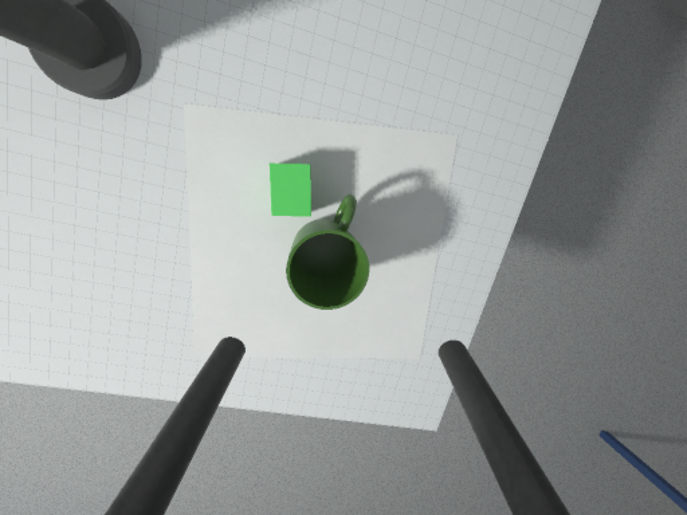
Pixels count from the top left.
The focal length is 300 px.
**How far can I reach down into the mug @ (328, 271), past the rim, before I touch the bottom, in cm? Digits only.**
8.7

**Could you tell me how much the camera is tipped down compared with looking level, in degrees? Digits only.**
74

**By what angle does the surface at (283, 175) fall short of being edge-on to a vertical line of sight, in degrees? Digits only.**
90

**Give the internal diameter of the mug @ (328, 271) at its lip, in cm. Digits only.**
7.3

